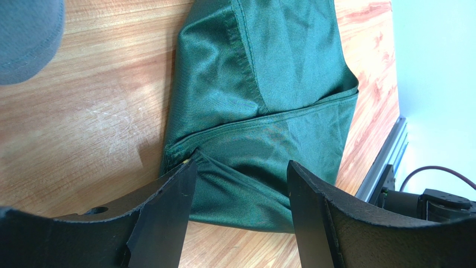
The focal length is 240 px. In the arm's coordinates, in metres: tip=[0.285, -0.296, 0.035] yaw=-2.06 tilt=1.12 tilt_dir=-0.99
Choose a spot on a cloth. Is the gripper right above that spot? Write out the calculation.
Cloth: at (20, 65)
Where the gripper would land: (216, 164)
Gap right in the picture: about -0.101 m
Gap up in the picture: about 0.043 m
Picture right, in the arm's axes = (cos(yaw), sin(yaw)) = (cos(-2.06), sin(-2.06)) = (-0.470, -0.883)
Picture up, in the arm's axes = (-sin(yaw), cos(yaw)) = (0.883, -0.470)
Move = gap right * picture right + gap up * picture up = -0.101 * (-0.470, -0.883) + 0.043 * (0.883, -0.470) = (0.085, 0.069) m
New position = tip + move = (0.285, -0.296) + (0.085, 0.069) = (0.370, -0.227) m
Length of the move = sqrt(0.085^2 + 0.069^2) = 0.109 m
Lined up (within 0.02 m)? 0.109 >= 0.02, so no
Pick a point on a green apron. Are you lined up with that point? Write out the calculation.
Green apron: at (263, 101)
Where the gripper would land: (216, 164)
Gap right in the picture: about 0.051 m
Gap up in the picture: about 0.051 m
Picture right, in the arm's axes = (cos(yaw), sin(yaw)) = (cos(-2.06), sin(-2.06)) = (-0.470, -0.883)
Picture up, in the arm's axes = (-sin(yaw), cos(yaw)) = (0.883, -0.470)
Move = gap right * picture right + gap up * picture up = 0.051 * (-0.470, -0.883) + 0.051 * (0.883, -0.470) = (0.021, -0.069) m
New position = tip + move = (0.285, -0.296) + (0.021, -0.069) = (0.306, -0.365) m
Length of the move = sqrt(0.021^2 + (-0.069)^2) = 0.072 m
Lined up (within 0.02 m)? 0.072 >= 0.02, so no
